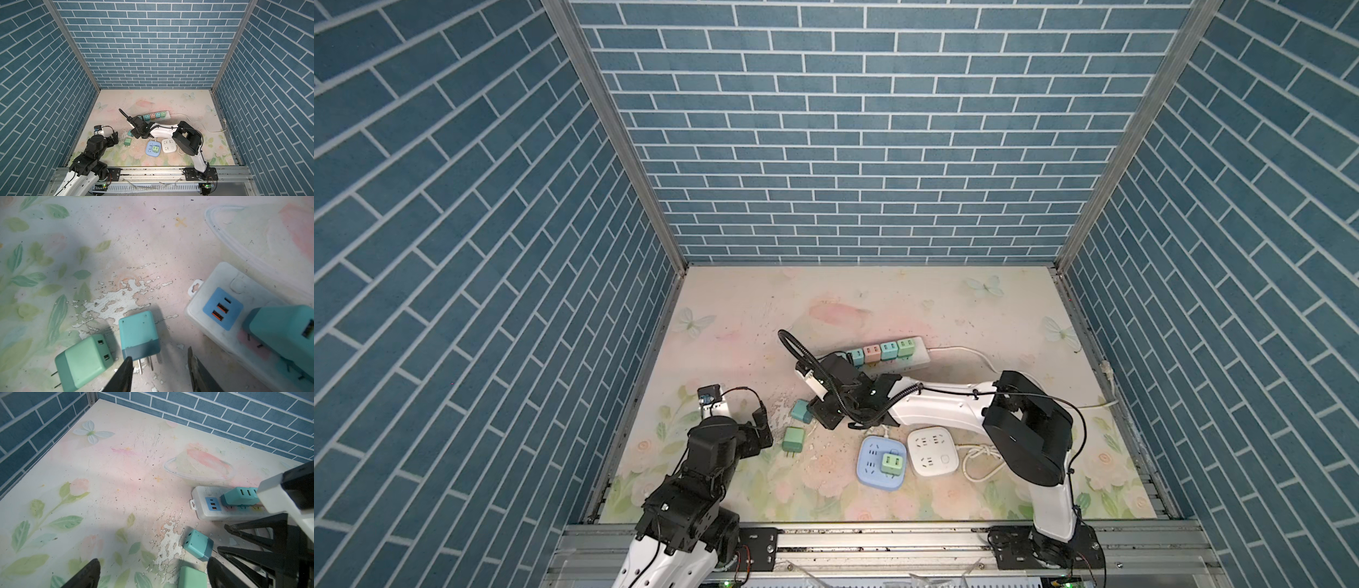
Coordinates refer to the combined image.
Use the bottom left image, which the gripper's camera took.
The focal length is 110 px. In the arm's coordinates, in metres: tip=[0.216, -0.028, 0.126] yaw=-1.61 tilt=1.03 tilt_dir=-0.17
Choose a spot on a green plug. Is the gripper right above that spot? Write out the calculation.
Green plug: pixel (191, 578)
Where the gripper would land: (136, 567)
Gap right in the picture ≈ 0.092 m
Gap up in the picture ≈ -0.015 m
Picture right, in the arm's axes = (cos(yaw), sin(yaw)) = (cos(-1.61), sin(-1.61)) = (-0.039, -0.999)
Picture up, in the arm's axes = (-sin(yaw), cos(yaw)) = (0.999, -0.039)
Move = gap right · picture right + gap up · picture up = 0.092 · (-0.039, -0.999) + (-0.015) · (0.999, -0.039) = (-0.019, -0.091) m
Goal = tip + move = (0.216, -0.028) + (-0.019, -0.091) = (0.197, -0.119) m
Distance to move = √((-0.019)² + (-0.091)²) = 0.093 m
Lined up (within 0.02 m)? 0.093 ≥ 0.02, so no
